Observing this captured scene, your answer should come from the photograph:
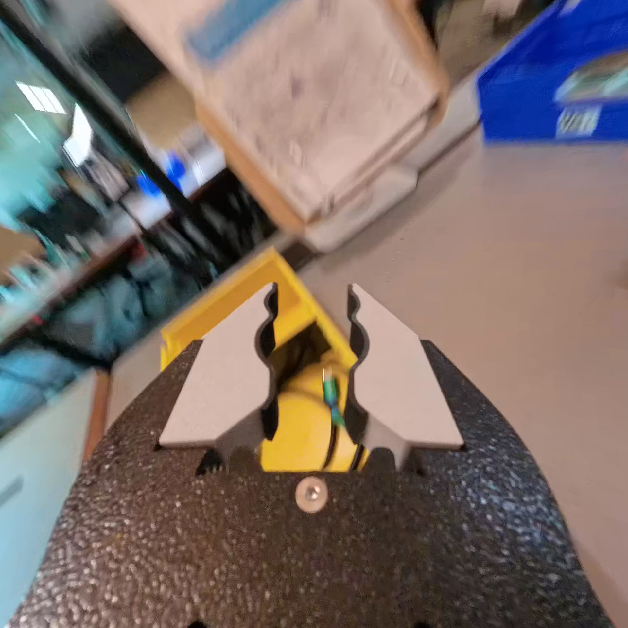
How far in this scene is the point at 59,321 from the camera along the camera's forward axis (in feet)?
6.91

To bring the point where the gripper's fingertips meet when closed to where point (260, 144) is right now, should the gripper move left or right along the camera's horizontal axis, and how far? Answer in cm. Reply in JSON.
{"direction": "left", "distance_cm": 7.4}

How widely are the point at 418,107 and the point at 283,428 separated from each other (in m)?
0.50

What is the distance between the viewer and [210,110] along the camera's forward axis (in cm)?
34.6

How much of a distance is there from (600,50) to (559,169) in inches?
10.13

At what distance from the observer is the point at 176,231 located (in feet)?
5.51

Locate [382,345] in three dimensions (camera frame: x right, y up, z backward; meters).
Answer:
(0.024, -0.011, -0.092)

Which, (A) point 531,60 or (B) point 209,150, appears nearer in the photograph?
(A) point 531,60

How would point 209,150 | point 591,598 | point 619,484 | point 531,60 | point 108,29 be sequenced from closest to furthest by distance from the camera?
1. point 591,598
2. point 619,484
3. point 531,60
4. point 108,29
5. point 209,150

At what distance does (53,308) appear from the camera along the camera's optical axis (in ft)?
4.38

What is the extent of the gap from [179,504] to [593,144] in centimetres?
57.4

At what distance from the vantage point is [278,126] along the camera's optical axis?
368 millimetres

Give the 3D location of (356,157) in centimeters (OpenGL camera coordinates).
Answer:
(6.2, 23.2, -39.1)

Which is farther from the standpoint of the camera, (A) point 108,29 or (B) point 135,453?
(A) point 108,29

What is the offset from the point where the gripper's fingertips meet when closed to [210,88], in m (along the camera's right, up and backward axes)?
(-0.135, 0.279, -0.190)

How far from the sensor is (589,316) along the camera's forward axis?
0.25 metres

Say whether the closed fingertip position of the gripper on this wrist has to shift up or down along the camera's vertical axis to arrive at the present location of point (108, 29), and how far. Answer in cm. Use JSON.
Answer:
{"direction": "up", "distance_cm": 108.6}

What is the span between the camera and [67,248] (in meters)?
1.68

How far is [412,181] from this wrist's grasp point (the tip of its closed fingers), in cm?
45.1

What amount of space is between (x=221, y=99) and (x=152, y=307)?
2425 millimetres

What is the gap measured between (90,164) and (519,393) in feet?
8.31

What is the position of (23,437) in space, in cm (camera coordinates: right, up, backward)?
(-62.9, -26.7, -57.0)

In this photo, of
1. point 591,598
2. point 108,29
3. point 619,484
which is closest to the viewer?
point 591,598

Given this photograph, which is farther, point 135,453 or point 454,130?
point 454,130

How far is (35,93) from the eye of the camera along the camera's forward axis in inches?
130.08

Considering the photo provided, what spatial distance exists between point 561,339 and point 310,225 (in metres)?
0.33

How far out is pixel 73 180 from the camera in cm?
190.7
